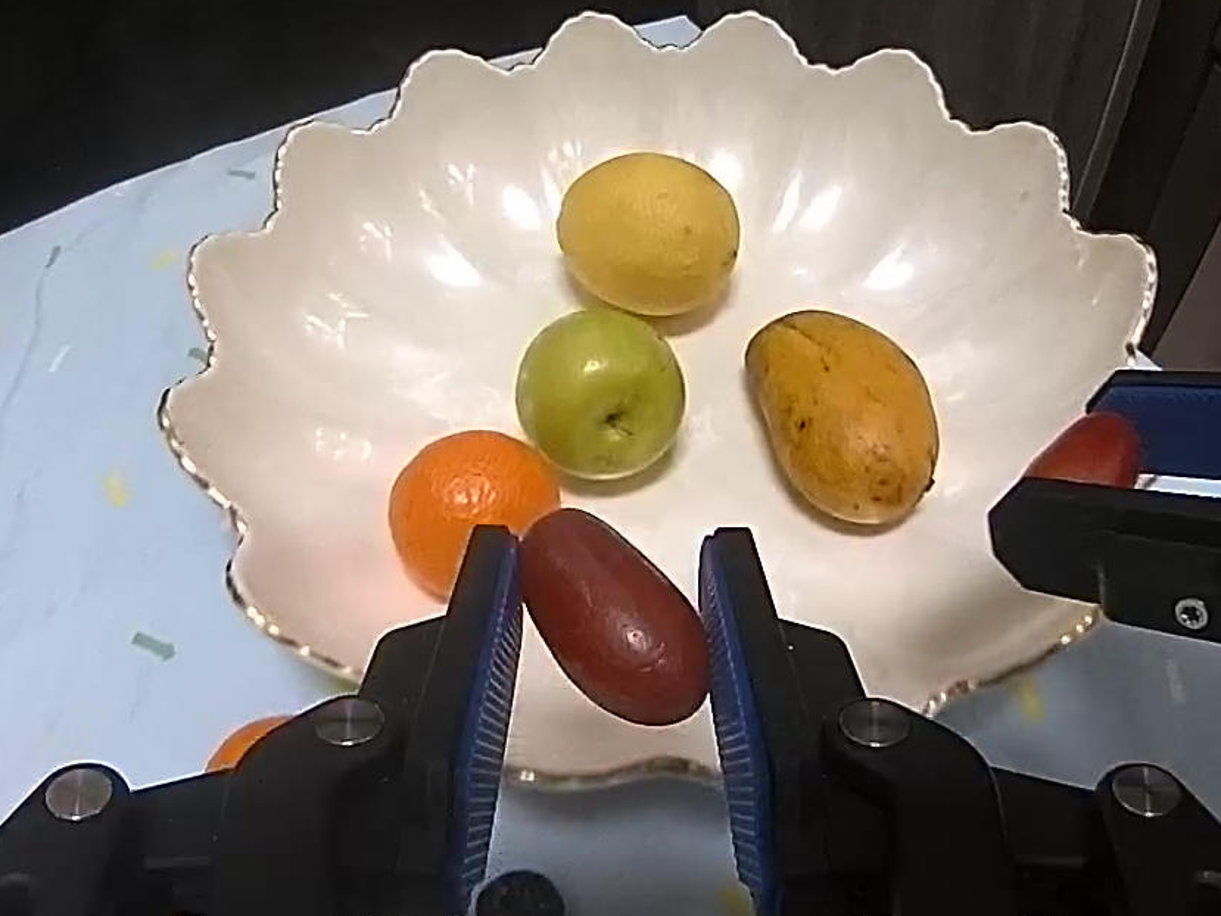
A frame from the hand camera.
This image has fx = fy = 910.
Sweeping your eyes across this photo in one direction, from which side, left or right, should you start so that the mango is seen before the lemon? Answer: right
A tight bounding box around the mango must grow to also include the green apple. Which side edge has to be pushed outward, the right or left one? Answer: left
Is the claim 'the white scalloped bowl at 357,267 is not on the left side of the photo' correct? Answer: no
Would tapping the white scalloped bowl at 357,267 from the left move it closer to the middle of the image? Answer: yes
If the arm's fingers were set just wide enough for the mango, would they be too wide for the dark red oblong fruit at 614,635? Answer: yes
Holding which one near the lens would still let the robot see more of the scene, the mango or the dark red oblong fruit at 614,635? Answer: the dark red oblong fruit
